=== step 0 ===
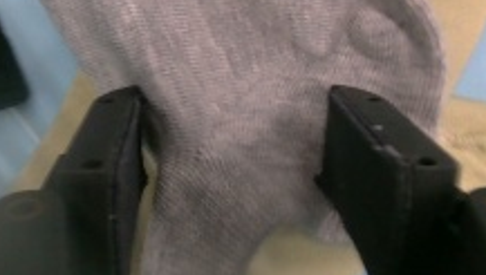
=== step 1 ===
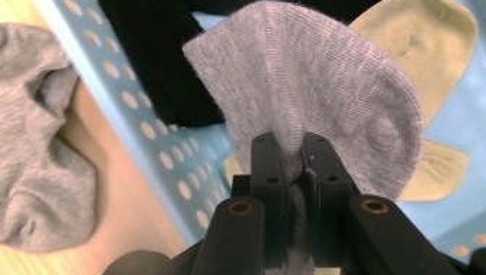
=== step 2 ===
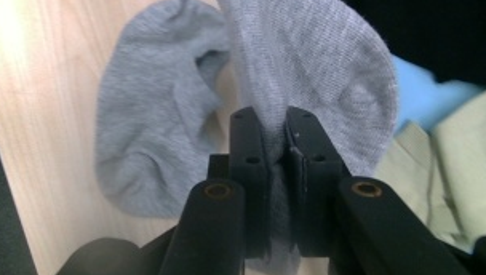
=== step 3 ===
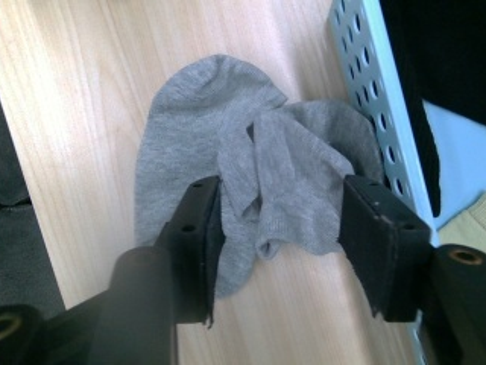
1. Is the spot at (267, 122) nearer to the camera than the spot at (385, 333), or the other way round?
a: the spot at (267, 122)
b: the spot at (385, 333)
a
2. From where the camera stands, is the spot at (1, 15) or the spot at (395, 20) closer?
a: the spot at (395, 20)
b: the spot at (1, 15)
a
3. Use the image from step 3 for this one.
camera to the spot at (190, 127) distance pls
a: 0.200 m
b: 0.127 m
a
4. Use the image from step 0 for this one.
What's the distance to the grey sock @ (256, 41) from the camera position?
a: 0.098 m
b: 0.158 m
a
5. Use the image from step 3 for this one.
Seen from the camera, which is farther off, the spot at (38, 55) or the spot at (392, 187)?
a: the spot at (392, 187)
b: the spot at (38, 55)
b
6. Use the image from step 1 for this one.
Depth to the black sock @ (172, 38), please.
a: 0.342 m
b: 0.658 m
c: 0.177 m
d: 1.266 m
c
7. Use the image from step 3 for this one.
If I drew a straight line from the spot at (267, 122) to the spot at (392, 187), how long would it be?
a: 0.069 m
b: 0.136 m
a
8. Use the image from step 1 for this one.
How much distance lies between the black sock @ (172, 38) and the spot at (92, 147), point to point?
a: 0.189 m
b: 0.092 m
b
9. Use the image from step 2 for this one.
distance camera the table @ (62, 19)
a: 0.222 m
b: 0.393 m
a
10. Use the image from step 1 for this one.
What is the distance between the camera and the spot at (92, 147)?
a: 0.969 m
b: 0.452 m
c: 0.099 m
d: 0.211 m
d
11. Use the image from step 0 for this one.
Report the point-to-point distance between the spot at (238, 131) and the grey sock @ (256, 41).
0.019 m
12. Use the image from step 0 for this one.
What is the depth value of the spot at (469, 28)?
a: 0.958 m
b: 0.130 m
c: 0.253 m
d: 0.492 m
b
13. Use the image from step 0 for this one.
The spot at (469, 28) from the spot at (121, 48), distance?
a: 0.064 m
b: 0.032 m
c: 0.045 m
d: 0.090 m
d
